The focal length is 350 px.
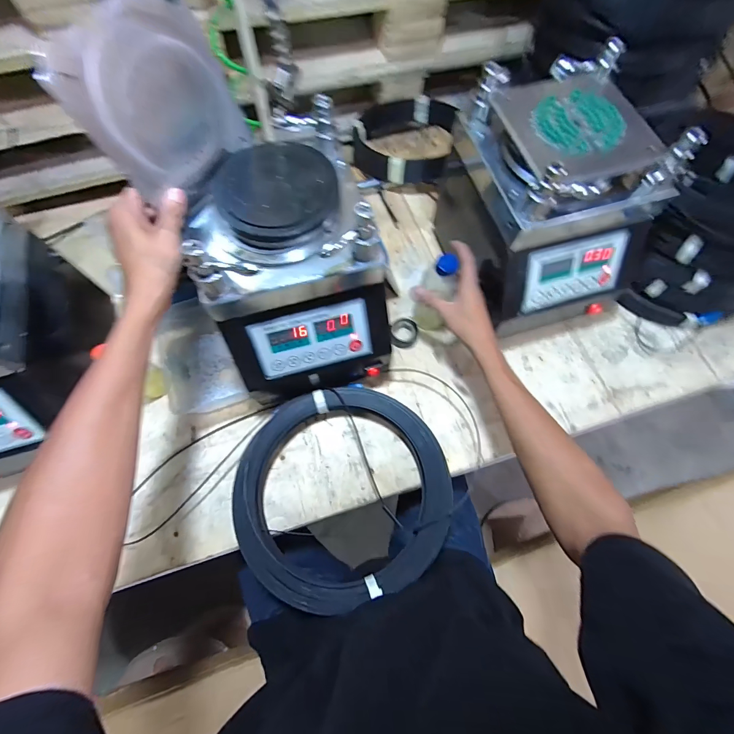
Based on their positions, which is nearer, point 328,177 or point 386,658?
point 386,658

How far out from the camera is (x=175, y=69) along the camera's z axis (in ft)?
1.17

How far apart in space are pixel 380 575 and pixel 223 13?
36.53 inches

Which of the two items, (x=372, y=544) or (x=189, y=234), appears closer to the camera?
(x=189, y=234)

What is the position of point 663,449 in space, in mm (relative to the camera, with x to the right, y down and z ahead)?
(1172, 327, 1368)

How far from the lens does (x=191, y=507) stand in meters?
0.53

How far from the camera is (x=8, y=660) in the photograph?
19.4 cm

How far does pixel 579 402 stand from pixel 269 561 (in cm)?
55.3

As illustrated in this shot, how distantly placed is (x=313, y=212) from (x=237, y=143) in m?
0.14

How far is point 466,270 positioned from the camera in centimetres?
51.3

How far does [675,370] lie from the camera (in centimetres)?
62.2

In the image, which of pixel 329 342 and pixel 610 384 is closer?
pixel 329 342

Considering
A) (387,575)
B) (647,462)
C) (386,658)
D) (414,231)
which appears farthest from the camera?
(647,462)

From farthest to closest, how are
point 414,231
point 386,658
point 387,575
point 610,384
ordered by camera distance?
point 414,231 → point 610,384 → point 387,575 → point 386,658

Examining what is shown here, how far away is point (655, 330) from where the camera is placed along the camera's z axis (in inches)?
25.27

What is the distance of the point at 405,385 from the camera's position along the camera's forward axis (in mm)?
601

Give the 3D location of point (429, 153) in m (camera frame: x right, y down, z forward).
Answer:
(0.142, -0.481, 0.780)

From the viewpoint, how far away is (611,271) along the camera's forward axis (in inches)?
20.61

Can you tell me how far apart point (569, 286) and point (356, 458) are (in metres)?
0.42

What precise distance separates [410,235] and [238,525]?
60.8 cm

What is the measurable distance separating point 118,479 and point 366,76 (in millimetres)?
923

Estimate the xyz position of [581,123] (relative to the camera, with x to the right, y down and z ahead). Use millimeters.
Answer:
(269, -305, 434)

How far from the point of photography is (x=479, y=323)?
0.48 metres
